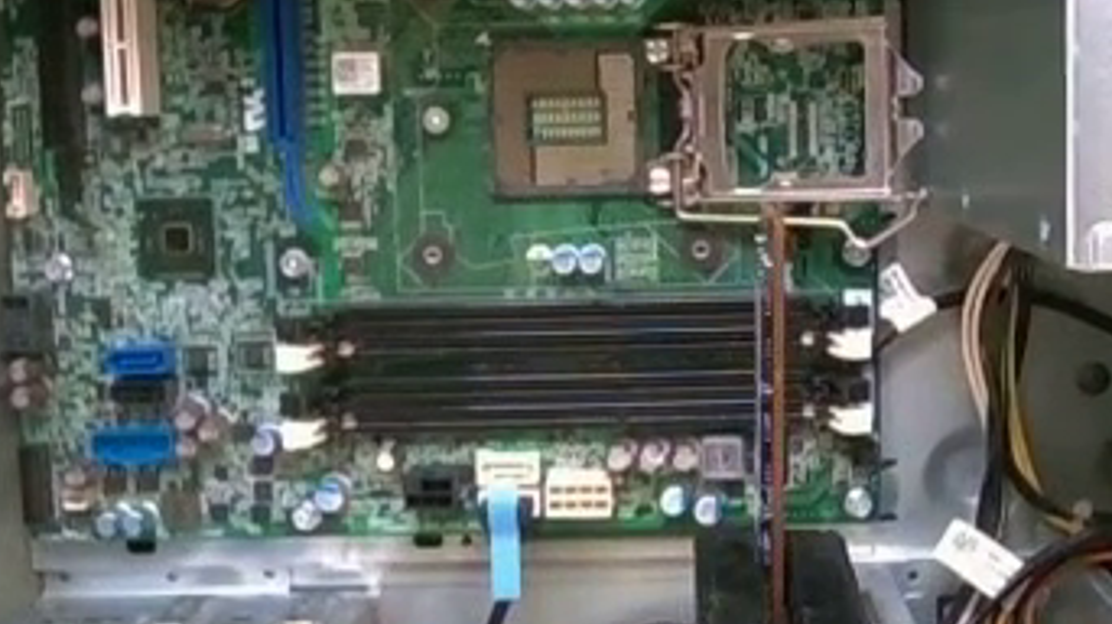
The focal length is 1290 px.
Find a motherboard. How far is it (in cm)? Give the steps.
Pixel: (427, 50)
Edge pixels: (5, 107), (889, 89)
Size in pixels = sqrt((889 - 5)^2 + (107 - 89)^2) = 884 px
True size: about 24.2 cm
Distance = focal length * true size / size in pixels = 1290 * 24.2 / 884 = 35.3 cm
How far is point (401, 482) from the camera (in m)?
0.355
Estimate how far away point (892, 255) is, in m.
0.367
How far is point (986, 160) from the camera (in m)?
0.271
